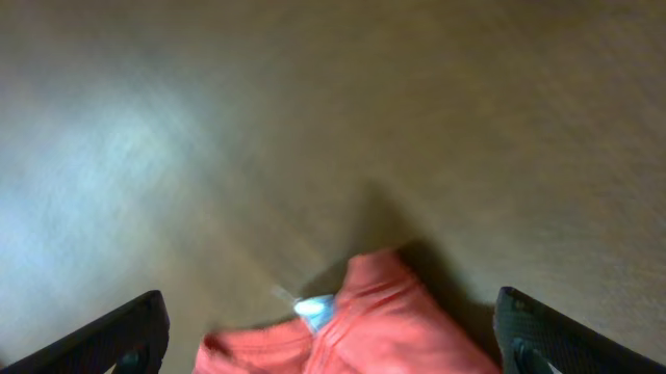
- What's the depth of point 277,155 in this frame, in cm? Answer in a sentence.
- Along the camera's viewing axis, point 277,155 is 19 cm out.
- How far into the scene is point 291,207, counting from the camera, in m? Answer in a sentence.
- Point 291,207 sits 0.19 m from the camera.
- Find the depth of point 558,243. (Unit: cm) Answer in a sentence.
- The range from the camera to point 558,243 is 16 cm.
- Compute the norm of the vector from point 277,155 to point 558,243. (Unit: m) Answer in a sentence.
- Going straight from point 277,155 to point 558,243 covers 0.15 m.
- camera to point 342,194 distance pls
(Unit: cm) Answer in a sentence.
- The distance between the lens and point 342,194 is 18 cm.
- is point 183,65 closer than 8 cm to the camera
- No
